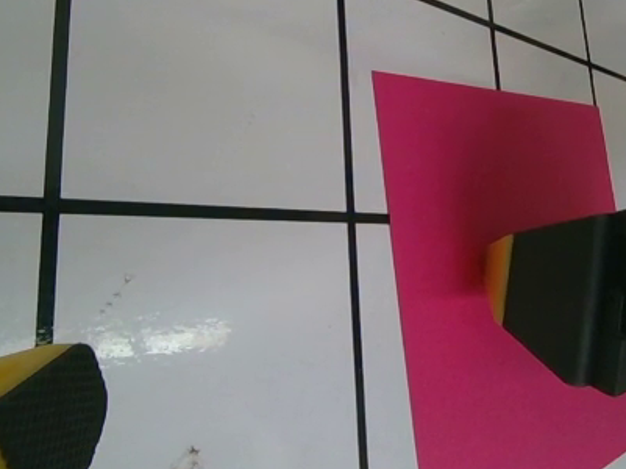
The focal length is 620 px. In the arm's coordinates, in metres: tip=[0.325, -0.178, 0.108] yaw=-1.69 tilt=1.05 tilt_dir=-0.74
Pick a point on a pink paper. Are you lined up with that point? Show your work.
Pink paper: pixel (481, 164)
Going straight down, the gripper lands at: (128, 364)
Gap right in the picture ≈ 0.151 m
Gap up in the picture ≈ 0.086 m
Picture right, in the arm's axes = (cos(yaw), sin(yaw)) = (cos(-1.69), sin(-1.69)) = (-0.119, -0.993)
Picture up, in the arm's axes = (-sin(yaw), cos(yaw)) = (0.993, -0.119)
Move = gap right * picture right + gap up * picture up = 0.151 * (-0.119, -0.993) + 0.086 * (0.993, -0.119) = (0.067, -0.160) m
New position = tip + move = (0.325, -0.178) + (0.067, -0.160) = (0.392, -0.338) m
Length of the move = sqrt(0.067^2 + (-0.160)^2) = 0.173 m
Lined up (within 0.02 m)? 0.173 >= 0.02, so no
